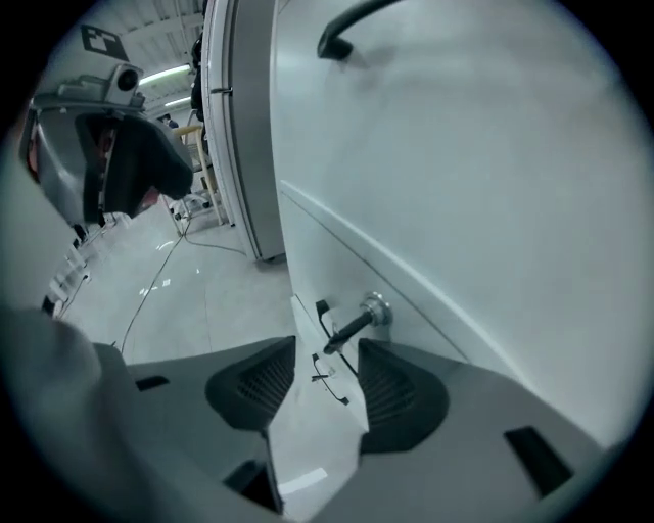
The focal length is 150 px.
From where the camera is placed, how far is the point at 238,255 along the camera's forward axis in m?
0.75

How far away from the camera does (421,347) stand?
70 mm

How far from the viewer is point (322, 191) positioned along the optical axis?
9.5 centimetres

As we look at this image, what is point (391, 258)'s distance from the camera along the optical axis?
0.07 m

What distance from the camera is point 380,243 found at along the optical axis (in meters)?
0.07

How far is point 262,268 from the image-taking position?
0.70 m

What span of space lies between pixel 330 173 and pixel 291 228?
0.11m

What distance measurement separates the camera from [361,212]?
0.07 metres

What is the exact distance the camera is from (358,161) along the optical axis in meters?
0.06

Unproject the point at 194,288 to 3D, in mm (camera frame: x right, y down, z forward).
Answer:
(-633, 120, 581)

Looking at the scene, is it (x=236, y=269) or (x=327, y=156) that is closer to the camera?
(x=327, y=156)

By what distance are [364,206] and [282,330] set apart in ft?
1.72

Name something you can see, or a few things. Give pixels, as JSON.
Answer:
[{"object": "thin black handle", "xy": [330, 351]}, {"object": "key", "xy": [359, 319]}]

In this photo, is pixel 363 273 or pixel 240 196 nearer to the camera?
pixel 363 273

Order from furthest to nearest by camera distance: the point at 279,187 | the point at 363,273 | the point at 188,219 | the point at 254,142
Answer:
1. the point at 188,219
2. the point at 254,142
3. the point at 279,187
4. the point at 363,273

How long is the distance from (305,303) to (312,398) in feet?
1.07

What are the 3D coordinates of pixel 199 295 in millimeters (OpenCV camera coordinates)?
(-577, 146, 557)

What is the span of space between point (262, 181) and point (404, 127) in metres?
0.58
